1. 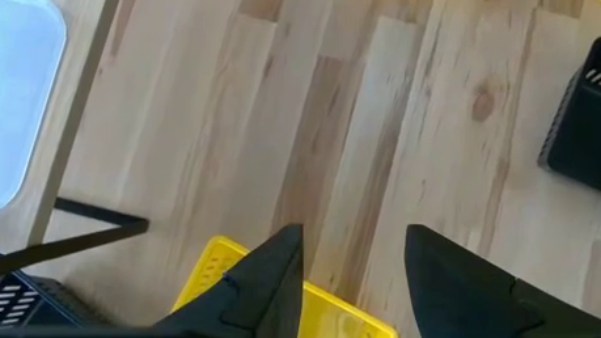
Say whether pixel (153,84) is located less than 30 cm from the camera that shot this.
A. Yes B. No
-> B
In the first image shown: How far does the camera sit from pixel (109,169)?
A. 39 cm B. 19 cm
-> A
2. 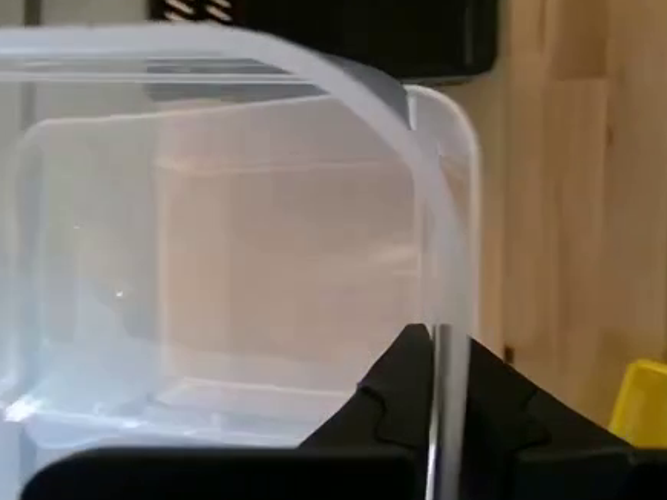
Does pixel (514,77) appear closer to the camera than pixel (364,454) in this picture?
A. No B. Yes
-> A
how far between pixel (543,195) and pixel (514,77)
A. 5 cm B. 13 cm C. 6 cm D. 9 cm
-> D
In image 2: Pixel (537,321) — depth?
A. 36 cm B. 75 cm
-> A
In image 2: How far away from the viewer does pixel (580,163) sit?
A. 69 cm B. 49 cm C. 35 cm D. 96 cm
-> C
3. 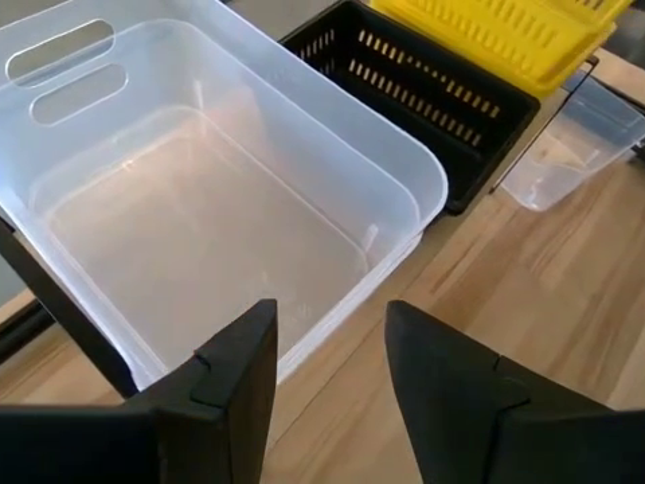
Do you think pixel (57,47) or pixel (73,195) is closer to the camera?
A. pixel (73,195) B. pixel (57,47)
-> B
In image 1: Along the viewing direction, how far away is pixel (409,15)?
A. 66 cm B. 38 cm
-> B
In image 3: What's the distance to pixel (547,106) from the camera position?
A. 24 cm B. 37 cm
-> B
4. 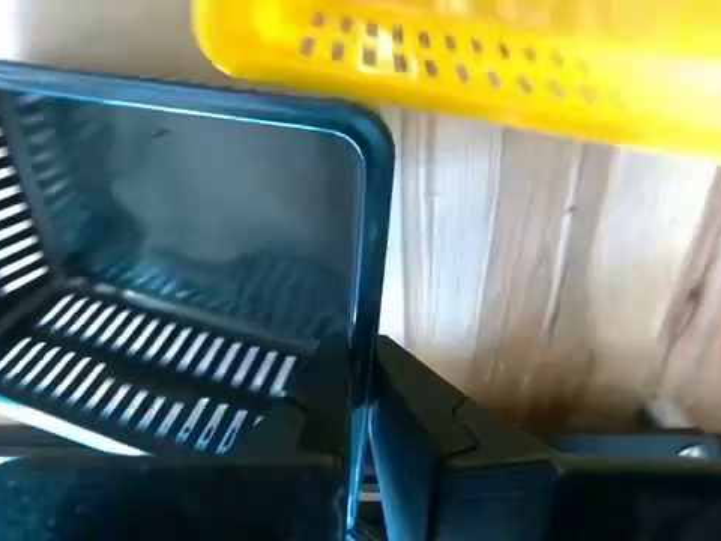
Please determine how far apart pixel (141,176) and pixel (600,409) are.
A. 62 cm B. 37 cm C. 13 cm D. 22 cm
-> D
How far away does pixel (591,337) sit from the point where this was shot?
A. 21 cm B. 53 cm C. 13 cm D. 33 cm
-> A
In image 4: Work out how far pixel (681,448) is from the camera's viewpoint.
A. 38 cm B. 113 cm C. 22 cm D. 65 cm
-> C
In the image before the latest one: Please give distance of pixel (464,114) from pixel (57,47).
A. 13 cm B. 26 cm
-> B
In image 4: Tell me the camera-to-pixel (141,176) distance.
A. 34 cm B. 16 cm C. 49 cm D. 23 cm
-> B
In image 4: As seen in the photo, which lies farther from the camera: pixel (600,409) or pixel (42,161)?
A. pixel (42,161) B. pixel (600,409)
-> B
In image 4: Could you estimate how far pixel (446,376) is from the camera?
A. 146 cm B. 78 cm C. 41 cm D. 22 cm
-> D
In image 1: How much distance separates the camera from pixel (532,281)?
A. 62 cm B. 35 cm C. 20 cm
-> B
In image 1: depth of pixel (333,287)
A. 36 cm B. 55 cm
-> A
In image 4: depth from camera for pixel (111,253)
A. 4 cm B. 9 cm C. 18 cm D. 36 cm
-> C
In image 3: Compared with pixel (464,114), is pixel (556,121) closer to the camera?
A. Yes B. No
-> B
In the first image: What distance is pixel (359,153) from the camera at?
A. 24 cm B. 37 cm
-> B
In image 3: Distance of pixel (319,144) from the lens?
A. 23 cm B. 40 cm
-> A
